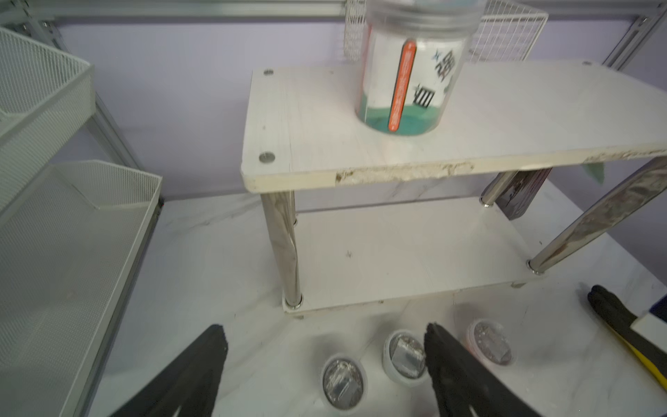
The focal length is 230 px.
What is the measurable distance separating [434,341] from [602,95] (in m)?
0.382

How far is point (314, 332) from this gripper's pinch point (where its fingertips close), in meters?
0.370

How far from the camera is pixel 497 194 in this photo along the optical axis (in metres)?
0.526

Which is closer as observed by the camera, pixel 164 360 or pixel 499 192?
pixel 164 360

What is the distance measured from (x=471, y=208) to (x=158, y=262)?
70.7 cm

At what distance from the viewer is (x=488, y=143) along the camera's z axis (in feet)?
0.677

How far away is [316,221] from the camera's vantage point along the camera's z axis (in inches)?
19.84

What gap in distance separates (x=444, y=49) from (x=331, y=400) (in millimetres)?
390

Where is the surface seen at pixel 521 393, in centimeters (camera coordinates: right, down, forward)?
(31.4, 28.4, 37.8)

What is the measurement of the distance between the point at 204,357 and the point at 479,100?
0.316 meters

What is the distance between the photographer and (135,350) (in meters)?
0.400

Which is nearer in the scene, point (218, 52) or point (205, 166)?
point (218, 52)

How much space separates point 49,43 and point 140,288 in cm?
41.9

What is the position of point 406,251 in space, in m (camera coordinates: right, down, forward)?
(0.157, 0.085, 0.466)

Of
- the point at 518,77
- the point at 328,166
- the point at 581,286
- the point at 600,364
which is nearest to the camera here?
the point at 328,166

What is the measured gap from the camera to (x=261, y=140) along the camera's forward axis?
0.197 meters

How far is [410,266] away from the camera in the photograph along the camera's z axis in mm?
444

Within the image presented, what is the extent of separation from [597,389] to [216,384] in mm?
609

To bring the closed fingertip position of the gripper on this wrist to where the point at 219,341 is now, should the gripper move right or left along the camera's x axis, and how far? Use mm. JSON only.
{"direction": "left", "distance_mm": 41}

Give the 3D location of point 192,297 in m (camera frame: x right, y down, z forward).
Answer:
(-0.265, 0.169, 0.459)

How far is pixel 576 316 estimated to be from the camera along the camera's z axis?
0.458m

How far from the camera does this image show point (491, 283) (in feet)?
1.402

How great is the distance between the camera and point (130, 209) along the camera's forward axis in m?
0.423

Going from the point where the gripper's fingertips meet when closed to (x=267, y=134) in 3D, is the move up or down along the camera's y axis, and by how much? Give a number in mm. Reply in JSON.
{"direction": "up", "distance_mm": 108}

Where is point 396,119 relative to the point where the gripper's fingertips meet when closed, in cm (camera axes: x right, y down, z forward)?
(5.8, -11.8, 10.2)

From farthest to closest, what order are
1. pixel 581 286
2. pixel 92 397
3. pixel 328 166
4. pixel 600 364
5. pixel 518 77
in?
1. pixel 581 286
2. pixel 600 364
3. pixel 92 397
4. pixel 518 77
5. pixel 328 166

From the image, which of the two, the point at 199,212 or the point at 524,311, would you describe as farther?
the point at 199,212
